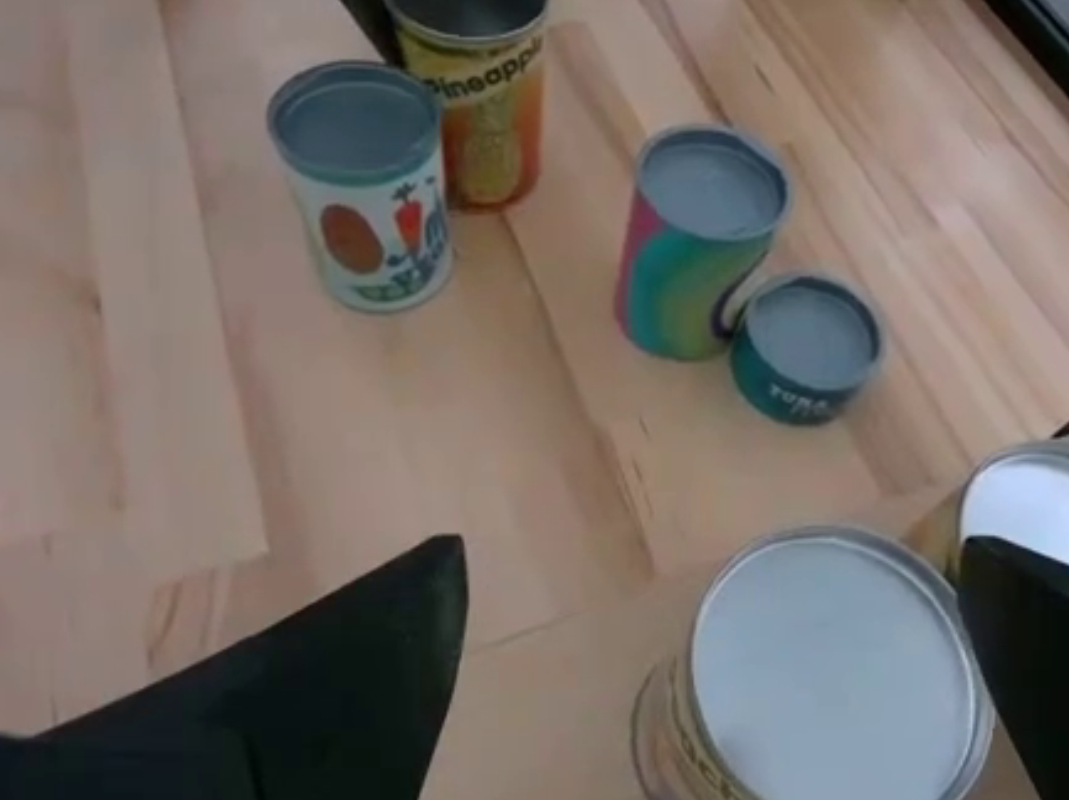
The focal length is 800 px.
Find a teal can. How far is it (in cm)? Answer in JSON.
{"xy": [808, 339], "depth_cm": 36.2}
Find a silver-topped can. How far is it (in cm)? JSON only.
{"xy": [351, 112], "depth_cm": 31.7}
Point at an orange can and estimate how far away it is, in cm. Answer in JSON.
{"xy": [467, 18], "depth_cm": 33.5}
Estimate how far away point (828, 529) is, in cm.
19.2
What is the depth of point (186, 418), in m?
0.327
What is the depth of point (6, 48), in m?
0.409
